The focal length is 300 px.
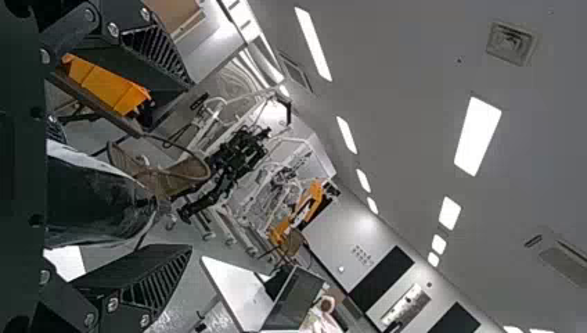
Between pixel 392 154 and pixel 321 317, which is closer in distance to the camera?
pixel 321 317

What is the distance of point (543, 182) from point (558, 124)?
0.806 m

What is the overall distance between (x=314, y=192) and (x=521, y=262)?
12.267 feet

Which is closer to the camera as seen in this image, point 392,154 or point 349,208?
point 392,154

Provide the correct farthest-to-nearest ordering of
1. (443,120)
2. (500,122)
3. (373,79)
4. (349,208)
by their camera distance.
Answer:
(349,208), (373,79), (443,120), (500,122)

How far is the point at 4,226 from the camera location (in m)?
0.079

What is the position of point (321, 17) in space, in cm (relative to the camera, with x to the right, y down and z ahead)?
(28.2, -175.9, 356.7)

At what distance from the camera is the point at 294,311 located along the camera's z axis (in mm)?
1116

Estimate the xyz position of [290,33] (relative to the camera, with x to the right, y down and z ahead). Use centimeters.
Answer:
(-12.9, -206.9, 473.5)

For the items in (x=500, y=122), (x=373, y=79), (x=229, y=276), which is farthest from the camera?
(x=373, y=79)

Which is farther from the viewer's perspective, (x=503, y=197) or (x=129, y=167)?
(x=503, y=197)

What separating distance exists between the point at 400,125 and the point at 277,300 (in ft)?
11.450

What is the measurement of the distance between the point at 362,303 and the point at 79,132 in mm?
7003

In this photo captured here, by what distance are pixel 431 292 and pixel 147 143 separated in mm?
7392

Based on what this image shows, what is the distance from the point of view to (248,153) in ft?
11.036

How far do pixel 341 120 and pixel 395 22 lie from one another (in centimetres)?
310.4

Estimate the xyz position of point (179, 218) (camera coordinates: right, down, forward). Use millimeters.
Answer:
(-1287, 578, 3244)

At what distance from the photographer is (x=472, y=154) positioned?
10.051 ft

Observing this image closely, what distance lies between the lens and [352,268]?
7.599m

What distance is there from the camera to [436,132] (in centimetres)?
343.9

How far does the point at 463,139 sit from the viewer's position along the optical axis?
298.5 cm

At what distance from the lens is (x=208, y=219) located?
3.953 metres

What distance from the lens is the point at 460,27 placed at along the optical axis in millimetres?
2125
